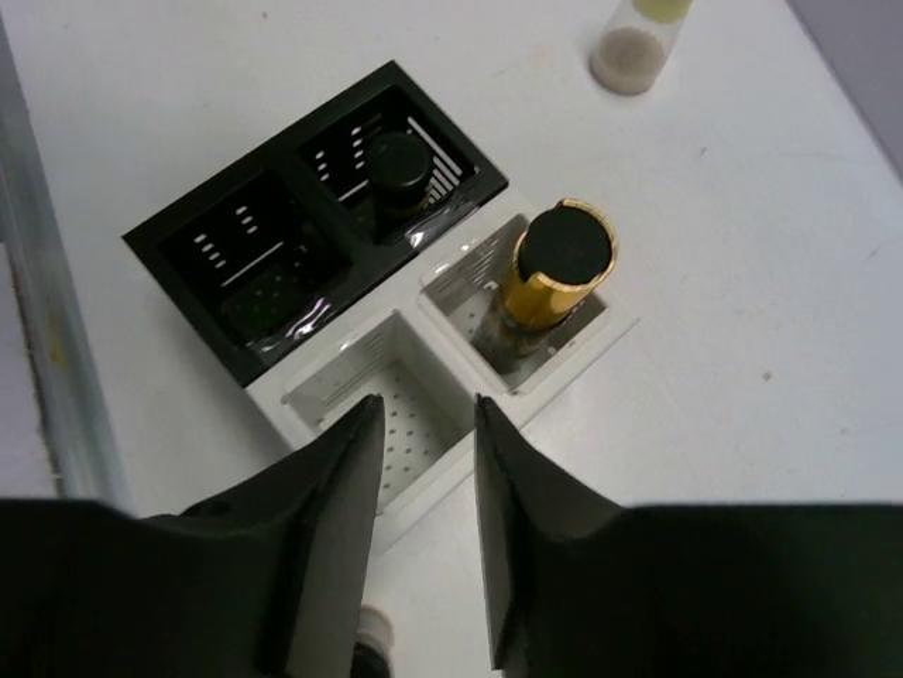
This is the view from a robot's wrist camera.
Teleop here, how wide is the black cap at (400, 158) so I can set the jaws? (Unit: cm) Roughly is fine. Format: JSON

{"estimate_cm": 4}

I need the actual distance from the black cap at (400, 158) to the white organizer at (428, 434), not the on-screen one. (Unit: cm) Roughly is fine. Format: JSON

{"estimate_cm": 18}

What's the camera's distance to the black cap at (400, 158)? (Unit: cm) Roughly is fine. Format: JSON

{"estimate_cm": 32}

